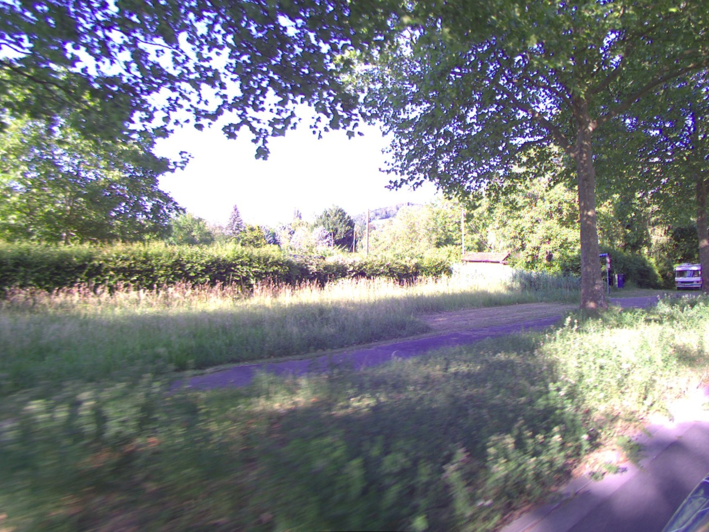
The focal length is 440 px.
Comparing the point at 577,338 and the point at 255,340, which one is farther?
the point at 255,340

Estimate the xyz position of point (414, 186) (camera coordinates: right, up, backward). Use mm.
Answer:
(1893, 2407, -13826)

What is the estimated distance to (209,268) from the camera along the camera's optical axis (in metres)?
19.1

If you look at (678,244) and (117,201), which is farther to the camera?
(678,244)

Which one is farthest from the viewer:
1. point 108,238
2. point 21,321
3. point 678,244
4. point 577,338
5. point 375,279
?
point 678,244

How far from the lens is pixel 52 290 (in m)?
15.3

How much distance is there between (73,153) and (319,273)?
12.5m

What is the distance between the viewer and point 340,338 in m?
13.8

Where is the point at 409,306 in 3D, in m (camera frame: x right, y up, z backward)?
(2.58, -1.80, -20.56)

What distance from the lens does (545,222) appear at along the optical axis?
37.1m

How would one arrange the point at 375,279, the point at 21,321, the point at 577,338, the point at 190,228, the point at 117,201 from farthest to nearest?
the point at 190,228 > the point at 375,279 > the point at 117,201 > the point at 21,321 > the point at 577,338

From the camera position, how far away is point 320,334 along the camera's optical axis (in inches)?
543

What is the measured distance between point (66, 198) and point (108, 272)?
694 cm

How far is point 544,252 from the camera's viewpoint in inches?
1460

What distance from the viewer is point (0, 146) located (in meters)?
15.0

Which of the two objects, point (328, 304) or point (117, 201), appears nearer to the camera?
point (328, 304)

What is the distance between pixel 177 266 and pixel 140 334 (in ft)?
18.6

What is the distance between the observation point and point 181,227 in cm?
4473

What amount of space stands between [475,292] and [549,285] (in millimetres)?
7296

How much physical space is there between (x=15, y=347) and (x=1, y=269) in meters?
5.76

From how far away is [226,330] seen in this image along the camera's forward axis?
13.6m

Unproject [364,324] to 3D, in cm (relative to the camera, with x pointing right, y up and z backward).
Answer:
(34, -192, -1511)

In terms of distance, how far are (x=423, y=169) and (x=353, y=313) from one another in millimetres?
5314
